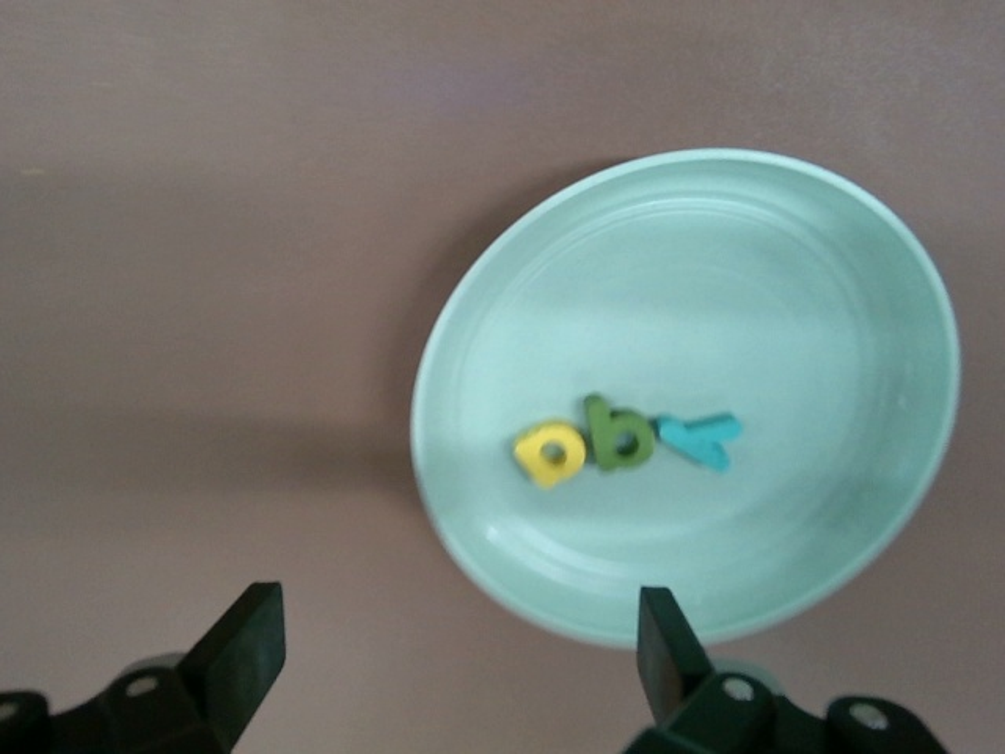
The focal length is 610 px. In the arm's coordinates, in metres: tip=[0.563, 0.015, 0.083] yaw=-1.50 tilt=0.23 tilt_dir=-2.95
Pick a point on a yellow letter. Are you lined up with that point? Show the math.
Yellow letter: pixel (550, 451)
Where the gripper would land: (470, 462)
Offset right in the picture ≈ 0.032 m
Offset up in the picture ≈ 0.001 m
Picture right, in the arm's axes = (cos(yaw), sin(yaw)) = (cos(-1.50), sin(-1.50)) = (0.071, -0.997)
Picture up, in the arm's axes = (-sin(yaw), cos(yaw)) = (0.997, 0.071)
Move = offset right × picture right + offset up × picture up = 0.032 × (0.071, -0.997) + 0.001 × (0.997, 0.071) = (0.003, -0.032) m
Goal = tip + move = (0.563, 0.015) + (0.003, -0.032) = (0.566, -0.017) m
Distance to move = √(0.003² + (-0.032)²) = 0.032 m
Lined up (within 0.02 m)? 0.032 ≥ 0.02, so no
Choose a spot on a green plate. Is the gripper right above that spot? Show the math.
Green plate: pixel (696, 283)
Where the gripper would land: (470, 462)
Offset right in the picture ≈ 0.085 m
Offset up in the picture ≈ 0.068 m
Picture right, in the arm's axes = (cos(yaw), sin(yaw)) = (cos(-1.50), sin(-1.50)) = (0.071, -0.997)
Picture up, in the arm's axes = (-sin(yaw), cos(yaw)) = (0.997, 0.071)
Move = offset right × picture right + offset up × picture up = 0.085 × (0.071, -0.997) + 0.068 × (0.997, 0.071) = (0.074, -0.080) m
Goal = tip + move = (0.563, 0.015) + (0.074, -0.080) = (0.637, -0.065) m
Distance to move = √(0.074² + (-0.080)²) = 0.109 m
Lined up (within 0.02 m)? 0.109 ≥ 0.02, so no
